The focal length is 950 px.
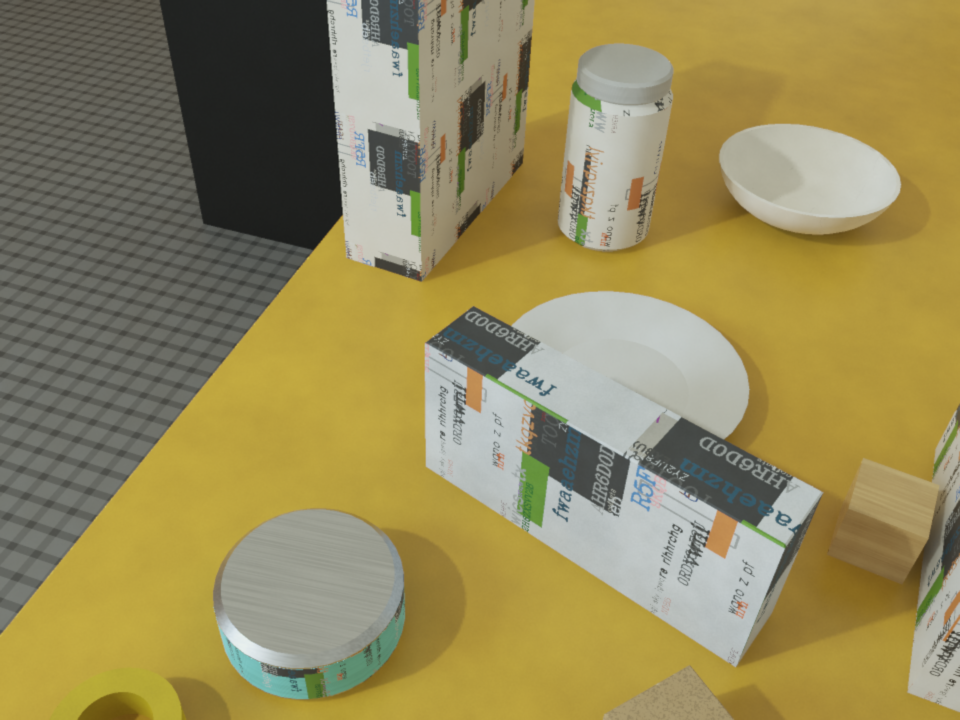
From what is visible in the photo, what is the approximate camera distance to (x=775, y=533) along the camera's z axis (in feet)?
1.26

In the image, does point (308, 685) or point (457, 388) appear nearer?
point (308, 685)

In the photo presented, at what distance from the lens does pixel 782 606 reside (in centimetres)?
46.6

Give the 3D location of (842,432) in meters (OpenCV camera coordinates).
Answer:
(0.211, 0.042, 0.554)

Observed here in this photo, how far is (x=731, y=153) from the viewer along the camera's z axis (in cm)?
73.2

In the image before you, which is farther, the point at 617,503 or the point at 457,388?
the point at 457,388

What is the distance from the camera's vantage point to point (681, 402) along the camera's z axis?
0.56 m

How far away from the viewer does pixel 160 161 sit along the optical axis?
7.273 feet

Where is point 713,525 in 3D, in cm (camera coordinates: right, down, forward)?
(9.7, 6.9, 39.8)

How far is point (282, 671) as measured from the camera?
1.319 feet

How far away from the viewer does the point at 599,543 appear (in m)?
0.46

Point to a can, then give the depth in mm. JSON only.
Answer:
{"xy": [310, 603], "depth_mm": 418}

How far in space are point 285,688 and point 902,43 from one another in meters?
0.88

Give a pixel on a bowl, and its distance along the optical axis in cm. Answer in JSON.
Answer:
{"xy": [807, 178], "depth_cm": 74.9}

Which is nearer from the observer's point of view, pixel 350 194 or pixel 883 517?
pixel 883 517

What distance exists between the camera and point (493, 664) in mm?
438

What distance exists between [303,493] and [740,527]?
0.23 m

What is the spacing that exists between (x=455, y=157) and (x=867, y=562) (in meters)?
0.35

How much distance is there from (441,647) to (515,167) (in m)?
0.42
